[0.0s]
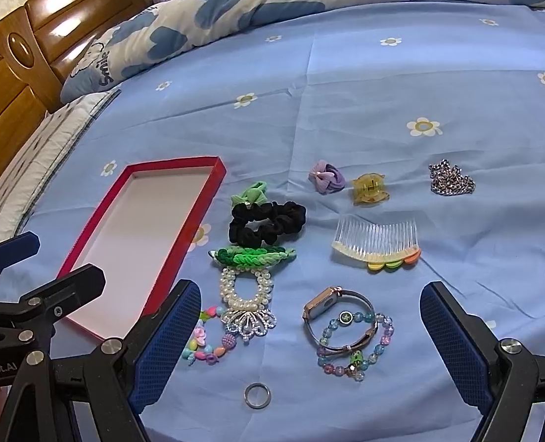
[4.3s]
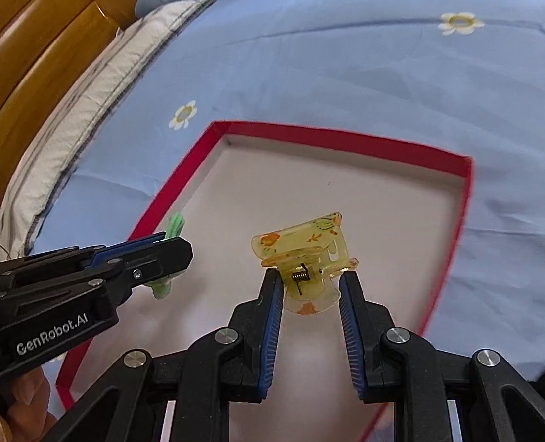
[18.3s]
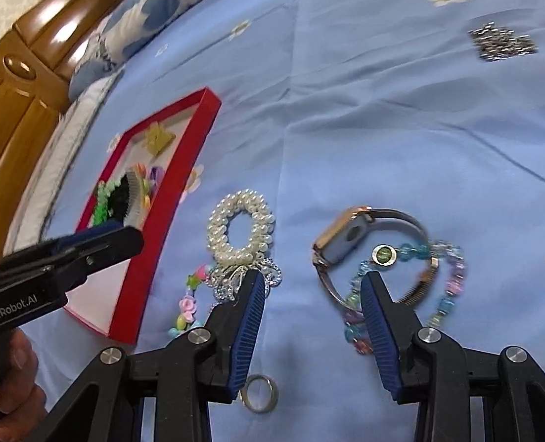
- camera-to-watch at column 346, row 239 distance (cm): 16
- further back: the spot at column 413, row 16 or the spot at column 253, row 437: spot at column 413, row 16
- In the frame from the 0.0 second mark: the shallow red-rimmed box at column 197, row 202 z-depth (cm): 38
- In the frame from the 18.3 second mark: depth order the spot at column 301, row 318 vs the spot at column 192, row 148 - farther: spot at column 192, row 148
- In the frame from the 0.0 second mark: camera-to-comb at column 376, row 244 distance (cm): 29
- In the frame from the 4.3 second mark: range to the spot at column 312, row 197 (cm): 20
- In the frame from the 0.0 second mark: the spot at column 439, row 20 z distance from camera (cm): 56
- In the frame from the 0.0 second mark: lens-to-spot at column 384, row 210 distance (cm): 30
